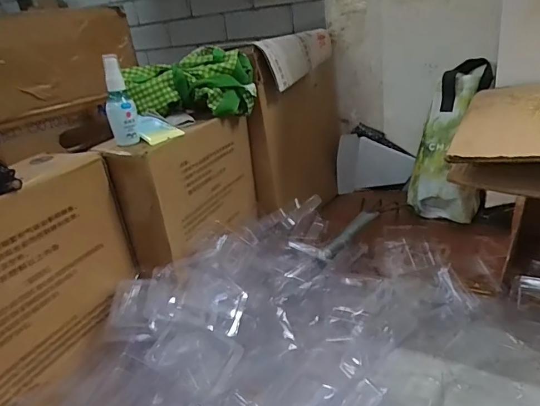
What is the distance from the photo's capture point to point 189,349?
0.54m

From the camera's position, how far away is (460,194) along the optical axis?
83.2 cm

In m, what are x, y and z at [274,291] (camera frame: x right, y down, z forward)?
(0.006, 0.128, 0.624)

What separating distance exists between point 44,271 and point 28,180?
110 millimetres

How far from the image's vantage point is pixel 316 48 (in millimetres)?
912

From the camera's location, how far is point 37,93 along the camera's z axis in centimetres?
74.1

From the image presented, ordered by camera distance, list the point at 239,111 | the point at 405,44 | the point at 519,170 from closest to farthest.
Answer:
the point at 519,170, the point at 239,111, the point at 405,44

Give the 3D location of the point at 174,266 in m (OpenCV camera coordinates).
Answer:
(-0.133, 0.089, 0.596)

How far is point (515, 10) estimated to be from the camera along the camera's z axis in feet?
2.36

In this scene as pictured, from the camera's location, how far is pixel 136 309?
0.64 m

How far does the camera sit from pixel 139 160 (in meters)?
0.57

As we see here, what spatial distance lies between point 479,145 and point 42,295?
0.56 m

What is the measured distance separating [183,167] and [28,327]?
282 millimetres

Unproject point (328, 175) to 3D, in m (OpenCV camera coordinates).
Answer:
(0.143, -0.066, 1.044)

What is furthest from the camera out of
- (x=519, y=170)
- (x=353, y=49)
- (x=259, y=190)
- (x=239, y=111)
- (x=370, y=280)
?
(x=353, y=49)

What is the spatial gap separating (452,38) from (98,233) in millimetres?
792

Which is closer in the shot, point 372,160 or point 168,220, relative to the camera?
point 168,220

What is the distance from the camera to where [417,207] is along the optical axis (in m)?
0.89

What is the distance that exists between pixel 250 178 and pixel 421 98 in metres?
0.45

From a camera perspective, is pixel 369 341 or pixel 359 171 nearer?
pixel 369 341

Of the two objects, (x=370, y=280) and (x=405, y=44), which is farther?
(x=405, y=44)

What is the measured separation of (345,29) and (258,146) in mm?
423

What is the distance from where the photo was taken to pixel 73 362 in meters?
0.56
